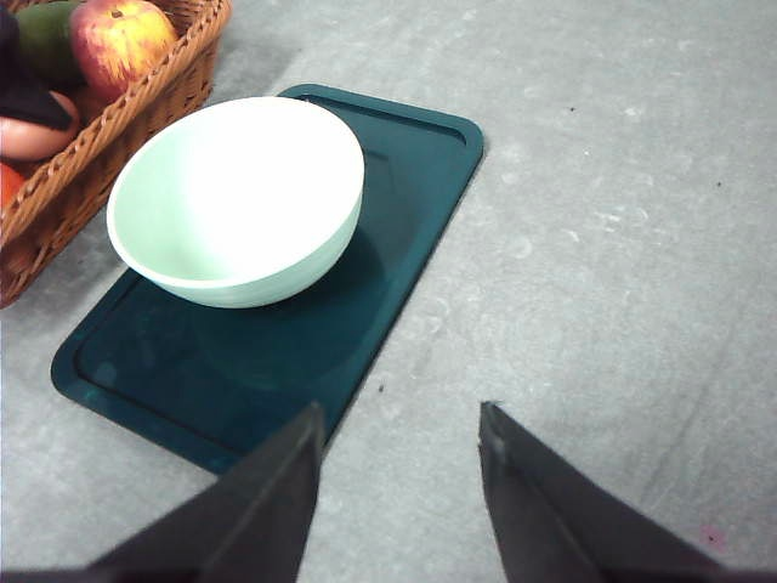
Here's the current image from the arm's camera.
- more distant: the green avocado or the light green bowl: green avocado
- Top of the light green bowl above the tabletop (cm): 6.6
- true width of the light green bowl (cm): 12.7
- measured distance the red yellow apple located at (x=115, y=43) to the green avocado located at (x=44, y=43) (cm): 8.8
